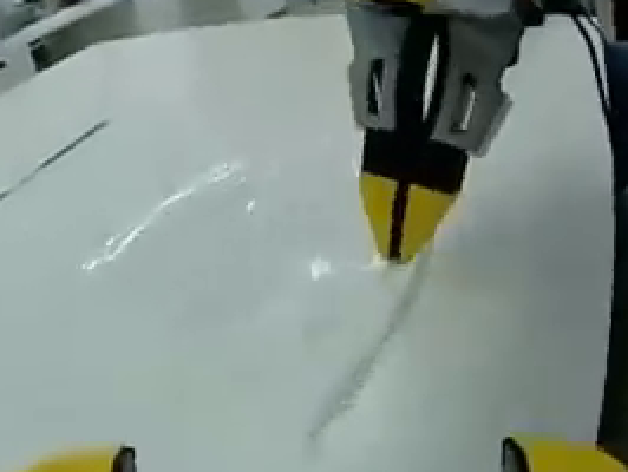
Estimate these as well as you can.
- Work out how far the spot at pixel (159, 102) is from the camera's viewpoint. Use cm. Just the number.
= 63.7
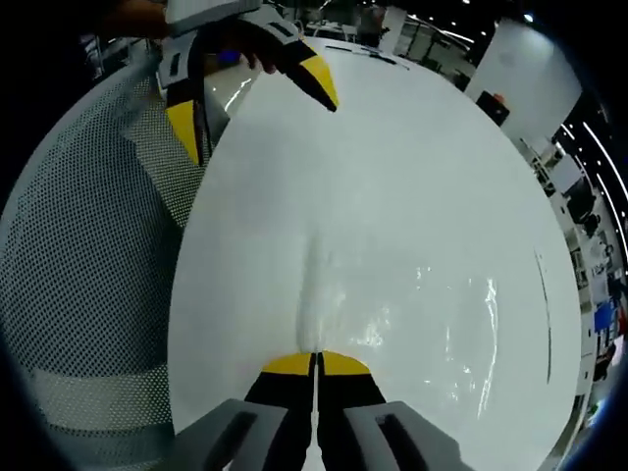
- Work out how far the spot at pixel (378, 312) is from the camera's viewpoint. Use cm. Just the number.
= 16.1
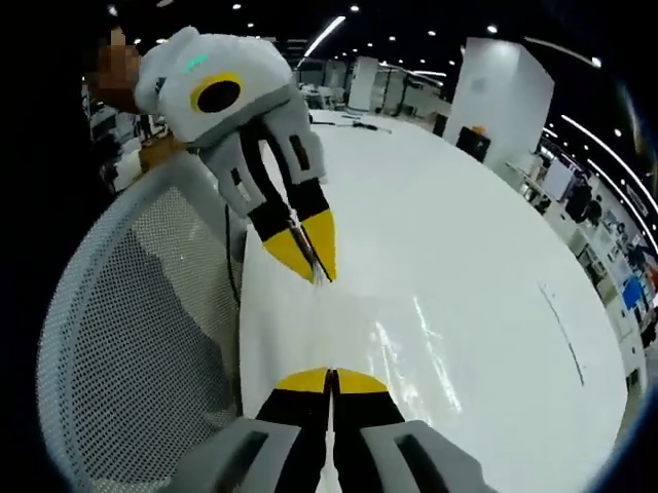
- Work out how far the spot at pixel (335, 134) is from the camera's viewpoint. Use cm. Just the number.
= 78.0
